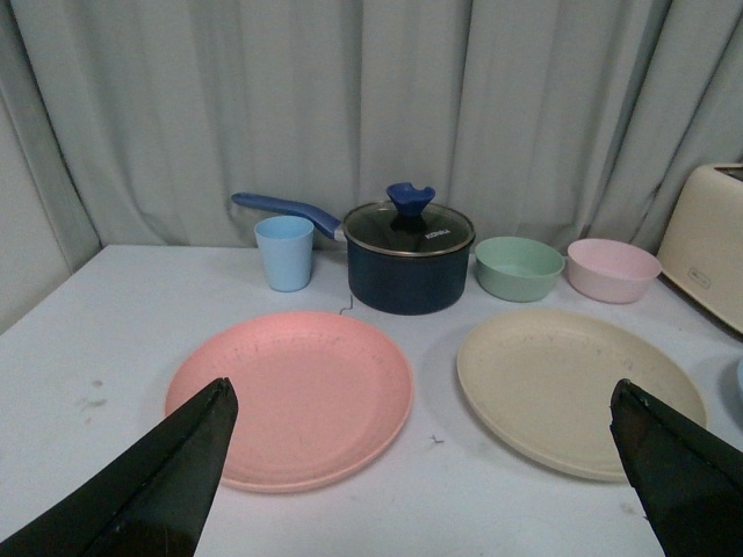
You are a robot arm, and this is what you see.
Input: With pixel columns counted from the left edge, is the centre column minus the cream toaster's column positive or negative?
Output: Negative
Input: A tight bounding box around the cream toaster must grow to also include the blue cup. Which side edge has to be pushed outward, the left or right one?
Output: Left
